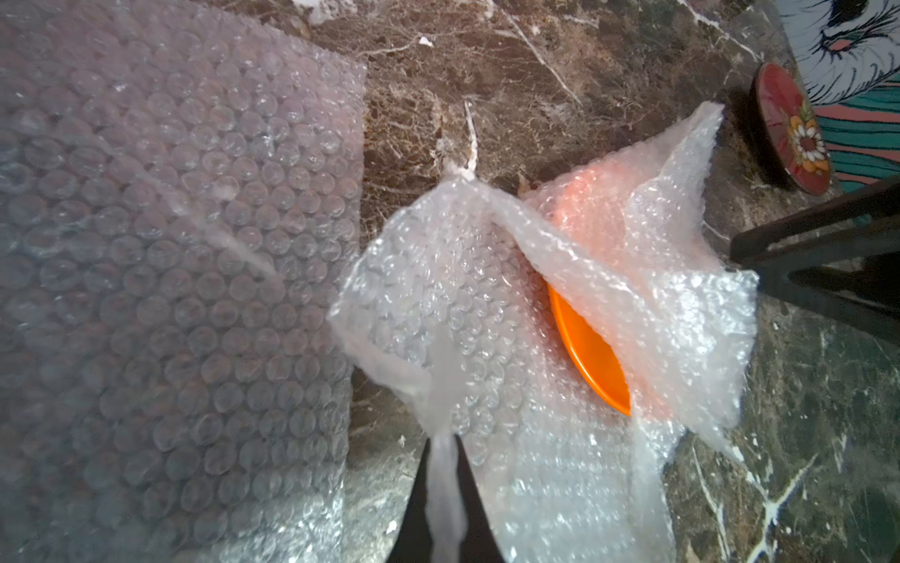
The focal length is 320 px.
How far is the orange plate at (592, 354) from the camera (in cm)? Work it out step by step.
True size: about 6.9 cm
Edges: (548, 288), (629, 411)
Size in the image = sqrt((629 - 548)^2 + (411 - 288)^2) = 147 px
Depth = focal length * true size / size in the image = 320 * 6.9 / 147 = 15.0 cm
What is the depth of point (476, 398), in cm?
13.8
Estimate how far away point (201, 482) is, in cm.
10.9
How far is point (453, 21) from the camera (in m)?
0.206
